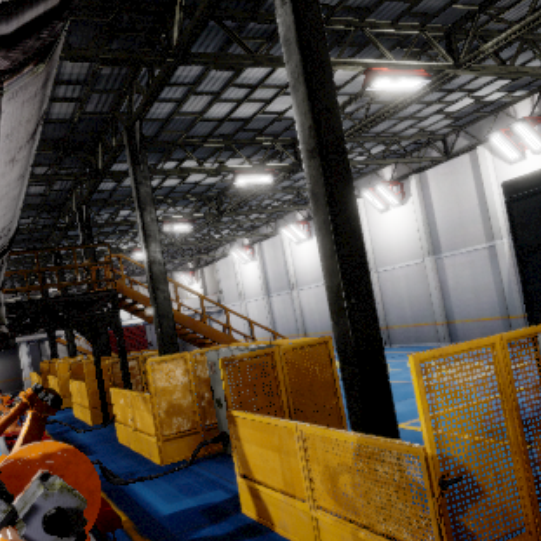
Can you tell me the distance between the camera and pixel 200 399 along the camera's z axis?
12.0 metres

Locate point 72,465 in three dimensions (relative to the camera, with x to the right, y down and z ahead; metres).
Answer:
(-0.73, 0.71, 1.93)

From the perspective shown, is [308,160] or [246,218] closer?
[308,160]

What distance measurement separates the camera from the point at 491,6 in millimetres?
13937

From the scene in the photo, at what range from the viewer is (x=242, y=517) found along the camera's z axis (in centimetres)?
772

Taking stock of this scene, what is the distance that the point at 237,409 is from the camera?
26.7 ft

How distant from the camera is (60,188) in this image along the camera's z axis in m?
22.0

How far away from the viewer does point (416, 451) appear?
464cm

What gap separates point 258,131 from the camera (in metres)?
19.7

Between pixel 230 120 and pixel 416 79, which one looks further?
pixel 230 120

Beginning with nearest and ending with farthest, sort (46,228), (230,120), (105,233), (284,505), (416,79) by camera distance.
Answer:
(284,505), (416,79), (230,120), (46,228), (105,233)

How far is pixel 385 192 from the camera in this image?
90.7 feet

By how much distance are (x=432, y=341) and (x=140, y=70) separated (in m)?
19.3

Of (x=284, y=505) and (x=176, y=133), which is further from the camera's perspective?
(x=176, y=133)

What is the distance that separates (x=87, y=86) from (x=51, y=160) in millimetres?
5776

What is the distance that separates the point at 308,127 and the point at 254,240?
113 feet

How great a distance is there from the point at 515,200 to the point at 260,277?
30.0 meters

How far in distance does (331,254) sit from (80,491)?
17.5ft

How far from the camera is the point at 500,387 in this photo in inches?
199

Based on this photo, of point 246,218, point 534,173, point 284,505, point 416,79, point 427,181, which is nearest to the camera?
point 284,505

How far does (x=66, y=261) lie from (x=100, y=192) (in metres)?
19.2

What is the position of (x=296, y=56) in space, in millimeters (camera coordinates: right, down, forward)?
(281, -2664, 7168)

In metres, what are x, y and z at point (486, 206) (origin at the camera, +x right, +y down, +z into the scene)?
(8.60, -2.55, 23.81)
